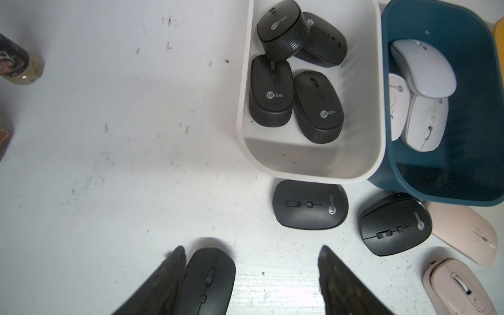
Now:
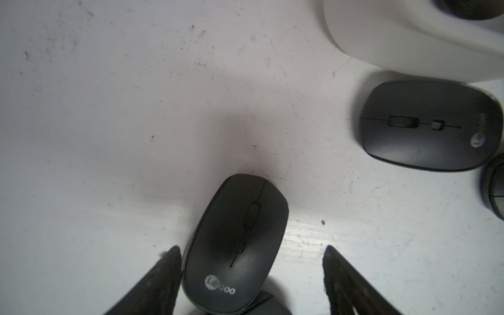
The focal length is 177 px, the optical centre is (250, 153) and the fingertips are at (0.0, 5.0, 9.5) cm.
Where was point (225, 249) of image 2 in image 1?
[193, 302]
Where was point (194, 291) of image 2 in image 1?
out of view
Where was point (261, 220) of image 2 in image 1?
[216, 278]
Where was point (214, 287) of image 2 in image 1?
out of view
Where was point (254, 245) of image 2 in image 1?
[212, 296]
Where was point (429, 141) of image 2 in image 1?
[310, 213]
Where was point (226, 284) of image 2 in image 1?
out of view
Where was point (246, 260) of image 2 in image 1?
[208, 307]
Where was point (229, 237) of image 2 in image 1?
[195, 293]
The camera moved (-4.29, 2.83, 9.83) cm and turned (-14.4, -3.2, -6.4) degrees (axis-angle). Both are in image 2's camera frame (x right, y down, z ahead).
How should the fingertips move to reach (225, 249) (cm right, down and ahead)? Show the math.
Match in image 1: (193, 302)
Lens distortion: small
With the camera's turn undone = (193, 302) rotated by (14.4, 3.2, 6.4) degrees = (200, 231)
Shift in x = 200 − 225 = -25 px
Pixels from centre = 200 − 250 = -50 px
Depth = (focal length × move right − pixels from centre × move ahead) ÷ shift = (177 × (-4.29) − (-50) × 9.83) ÷ (-25) = (-759.33 − (-491.5)) ÷ (-25) = -267.83 ÷ (-25) = 10.7 cm
Right of the camera ≈ -1.5 cm
Down from the camera ≈ 5.4 cm
From the fingertips = (right, down, depth) − fingertips = (-1.5, 5.4, 10.7) − (0.0, 5.0, 9.5) = (-1.5, 0.4, 1.2) cm
Is that point where the fingertips would close? maybe
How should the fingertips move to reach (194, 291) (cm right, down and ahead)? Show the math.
Match in image 1: out of view, so can't triangulate
Estimated depth ≈ 11.2 cm
Right of the camera ≈ -3.6 cm
Down from the camera ≈ 8.2 cm
From the fingertips = (right, down, depth) − fingertips = (-3.6, 8.2, 11.2) − (0.0, 5.0, 9.5) = (-3.6, 3.2, 1.7) cm
Is that point where the fingertips would close? no
